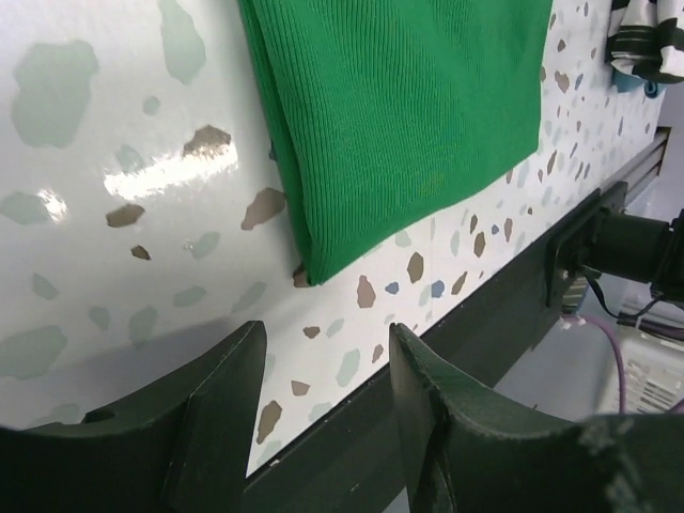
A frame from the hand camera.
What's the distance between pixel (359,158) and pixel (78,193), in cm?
Roughly 8.4 cm
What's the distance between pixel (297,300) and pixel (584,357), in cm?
Roughly 55.4 cm
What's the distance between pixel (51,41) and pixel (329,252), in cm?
Roughly 9.7 cm
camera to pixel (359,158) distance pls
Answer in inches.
Roughly 5.6 in
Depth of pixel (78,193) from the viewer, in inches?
Roughly 4.3 in
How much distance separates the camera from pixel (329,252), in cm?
Roughly 15.2 cm
